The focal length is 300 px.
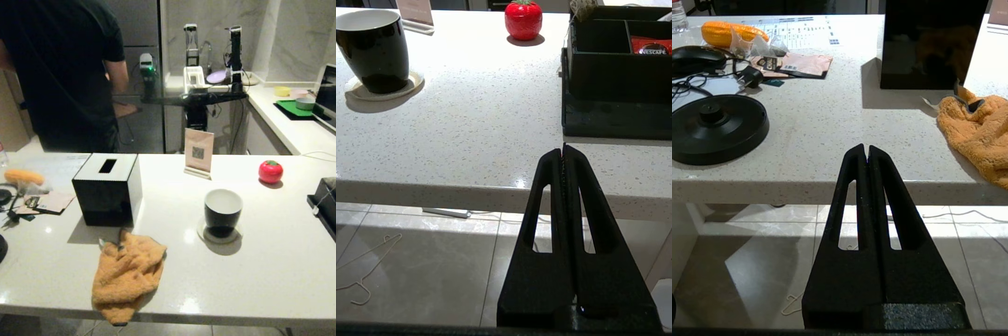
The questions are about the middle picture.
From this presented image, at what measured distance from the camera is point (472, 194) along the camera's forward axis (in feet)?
0.994

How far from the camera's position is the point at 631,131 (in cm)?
34.4

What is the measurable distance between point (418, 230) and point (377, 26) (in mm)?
1057

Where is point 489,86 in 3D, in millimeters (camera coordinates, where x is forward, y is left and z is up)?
(429, 19, 112)

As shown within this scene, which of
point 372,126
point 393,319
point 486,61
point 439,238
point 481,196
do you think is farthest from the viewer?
point 439,238

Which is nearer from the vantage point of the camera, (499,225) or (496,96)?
(496,96)

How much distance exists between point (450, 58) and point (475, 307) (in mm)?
891

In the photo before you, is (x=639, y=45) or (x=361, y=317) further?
(x=361, y=317)

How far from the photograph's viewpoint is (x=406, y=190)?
0.314 m

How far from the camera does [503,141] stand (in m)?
0.344

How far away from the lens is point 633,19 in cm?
46.4

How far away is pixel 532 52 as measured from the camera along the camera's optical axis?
50.4 centimetres

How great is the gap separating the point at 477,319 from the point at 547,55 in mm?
916

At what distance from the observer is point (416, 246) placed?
1.292 m

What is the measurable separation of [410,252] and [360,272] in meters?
0.189

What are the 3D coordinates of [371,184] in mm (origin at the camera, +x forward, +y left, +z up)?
(314, 127, -17)

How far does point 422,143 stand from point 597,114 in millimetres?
214

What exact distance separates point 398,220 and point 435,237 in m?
0.198

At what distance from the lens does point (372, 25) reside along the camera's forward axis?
41.6 cm

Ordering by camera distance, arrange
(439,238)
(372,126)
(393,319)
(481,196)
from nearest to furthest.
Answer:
1. (481,196)
2. (372,126)
3. (393,319)
4. (439,238)

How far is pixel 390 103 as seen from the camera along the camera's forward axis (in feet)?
1.335

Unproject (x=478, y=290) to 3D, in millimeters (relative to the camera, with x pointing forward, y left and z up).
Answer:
(1132, 90, -450)

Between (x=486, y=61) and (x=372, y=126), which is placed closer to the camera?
(x=372, y=126)
